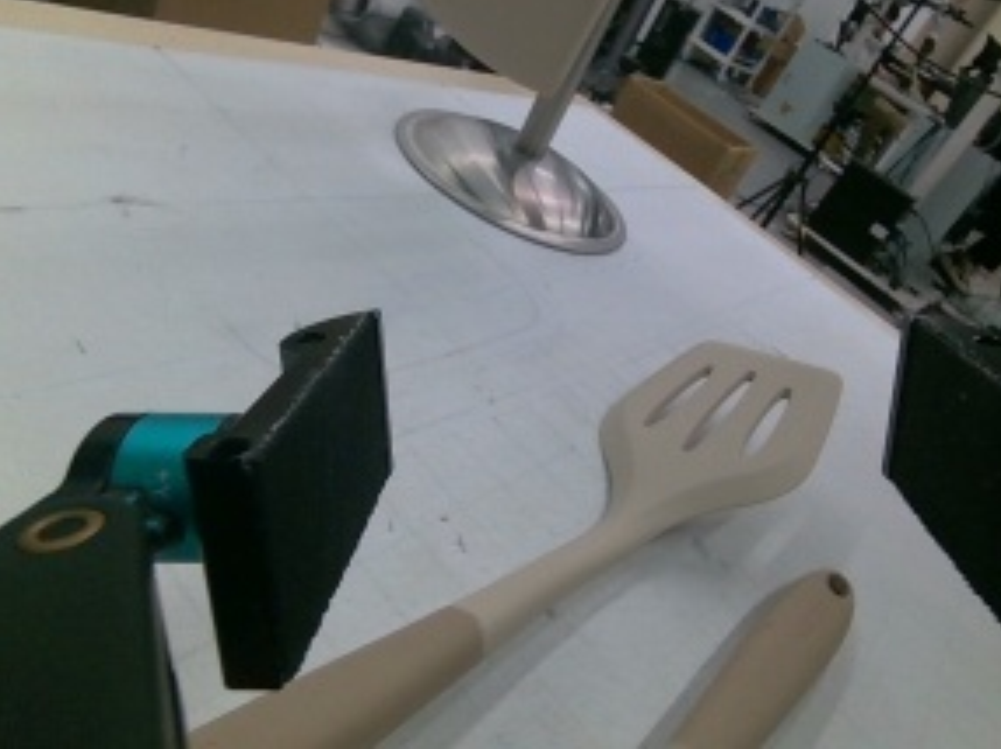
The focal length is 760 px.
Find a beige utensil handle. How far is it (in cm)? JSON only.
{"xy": [771, 670], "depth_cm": 21.0}
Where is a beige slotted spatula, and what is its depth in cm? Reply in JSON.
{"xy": [712, 432], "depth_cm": 28.0}
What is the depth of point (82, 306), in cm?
21.5
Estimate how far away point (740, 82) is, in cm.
487.2
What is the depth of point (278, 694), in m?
0.14
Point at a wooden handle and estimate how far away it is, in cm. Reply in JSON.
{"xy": [341, 705], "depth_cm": 14.7}
